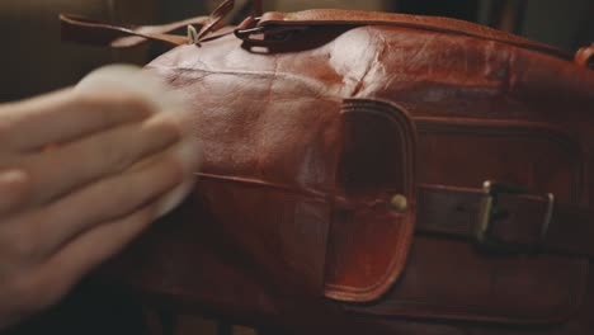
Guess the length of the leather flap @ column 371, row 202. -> Approximately 0.113 m.
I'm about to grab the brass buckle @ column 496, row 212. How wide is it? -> About 0.046 m, judging by the image.
